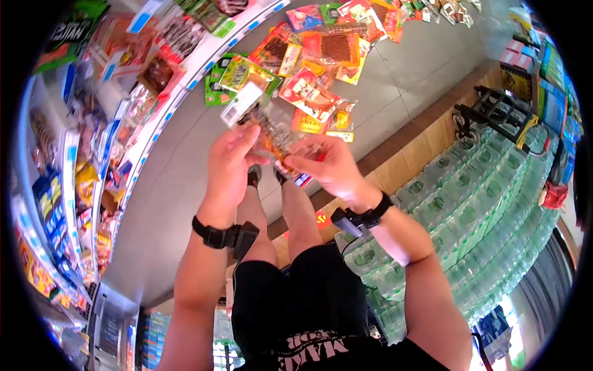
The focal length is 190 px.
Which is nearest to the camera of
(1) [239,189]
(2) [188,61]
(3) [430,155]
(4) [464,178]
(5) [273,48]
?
(1) [239,189]

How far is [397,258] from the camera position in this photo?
33.7 centimetres

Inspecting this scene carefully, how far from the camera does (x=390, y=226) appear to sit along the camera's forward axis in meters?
0.312

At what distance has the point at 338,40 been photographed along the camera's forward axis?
0.644 metres

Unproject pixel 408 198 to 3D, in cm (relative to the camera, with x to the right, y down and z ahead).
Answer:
(67.6, 10.7, 105.1)

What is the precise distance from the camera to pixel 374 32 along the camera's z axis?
0.666m

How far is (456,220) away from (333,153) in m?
0.993

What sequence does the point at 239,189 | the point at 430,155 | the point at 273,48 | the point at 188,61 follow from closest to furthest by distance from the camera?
1. the point at 239,189
2. the point at 188,61
3. the point at 273,48
4. the point at 430,155

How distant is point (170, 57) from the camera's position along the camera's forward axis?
0.485 m

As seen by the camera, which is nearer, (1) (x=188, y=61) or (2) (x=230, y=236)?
(2) (x=230, y=236)

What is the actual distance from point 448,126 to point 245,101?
1.293 m

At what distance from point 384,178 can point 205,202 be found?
3.367ft

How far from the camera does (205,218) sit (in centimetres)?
26.6

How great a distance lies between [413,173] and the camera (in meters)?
1.098

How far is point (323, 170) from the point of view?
0.286 metres

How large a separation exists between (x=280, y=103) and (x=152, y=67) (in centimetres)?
113.9

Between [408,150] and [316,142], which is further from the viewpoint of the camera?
[408,150]

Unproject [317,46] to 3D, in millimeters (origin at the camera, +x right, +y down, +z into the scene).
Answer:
(74, -605, 692)

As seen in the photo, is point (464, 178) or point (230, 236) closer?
point (230, 236)

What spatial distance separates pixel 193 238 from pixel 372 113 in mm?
1029

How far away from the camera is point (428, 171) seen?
41.45 inches

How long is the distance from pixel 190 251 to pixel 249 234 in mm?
109

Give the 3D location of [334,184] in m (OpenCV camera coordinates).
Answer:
(0.051, 0.003, 0.287)
